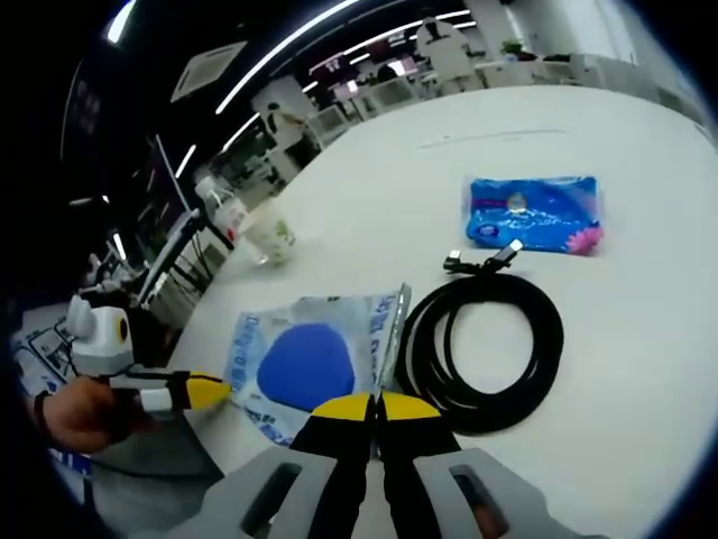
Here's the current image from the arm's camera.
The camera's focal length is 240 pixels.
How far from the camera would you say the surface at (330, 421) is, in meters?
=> 0.078 meters
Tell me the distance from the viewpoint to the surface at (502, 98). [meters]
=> 0.462 meters
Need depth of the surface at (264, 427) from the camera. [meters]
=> 0.164 meters
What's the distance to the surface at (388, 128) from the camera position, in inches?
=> 24.4 inches
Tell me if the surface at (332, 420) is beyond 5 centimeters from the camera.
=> yes
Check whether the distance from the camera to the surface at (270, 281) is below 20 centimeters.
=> no
